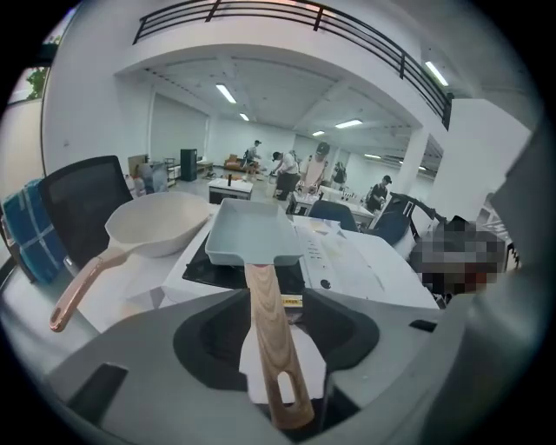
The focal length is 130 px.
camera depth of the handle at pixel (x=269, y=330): 0.09 m
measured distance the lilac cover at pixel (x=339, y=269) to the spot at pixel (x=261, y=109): not in this picture
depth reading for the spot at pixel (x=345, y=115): 2.65 m
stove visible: 1
